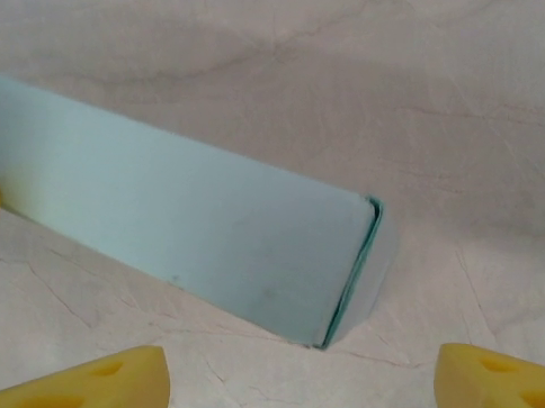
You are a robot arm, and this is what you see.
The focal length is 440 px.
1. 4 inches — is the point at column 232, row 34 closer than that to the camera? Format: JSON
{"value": false}
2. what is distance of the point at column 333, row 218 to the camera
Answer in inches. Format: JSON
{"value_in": 4.4}
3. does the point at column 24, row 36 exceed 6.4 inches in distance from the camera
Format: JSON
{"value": true}
